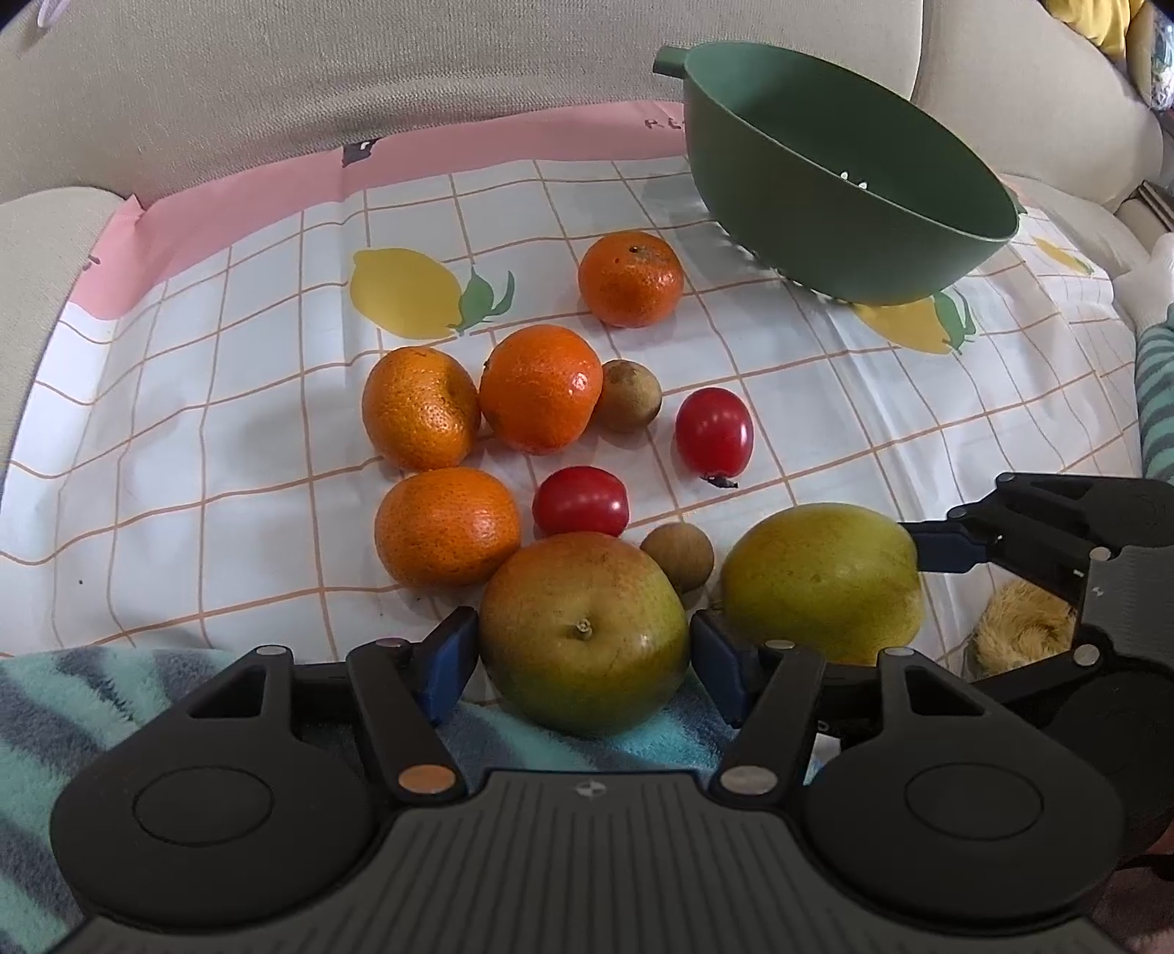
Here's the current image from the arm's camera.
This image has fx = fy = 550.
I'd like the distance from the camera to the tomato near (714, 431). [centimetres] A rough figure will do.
Roughly 20 centimetres.
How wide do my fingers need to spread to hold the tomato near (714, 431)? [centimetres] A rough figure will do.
Roughly 3 centimetres.
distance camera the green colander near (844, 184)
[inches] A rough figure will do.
Roughly 7 inches.
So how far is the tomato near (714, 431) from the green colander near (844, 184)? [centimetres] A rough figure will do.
Roughly 11 centimetres.
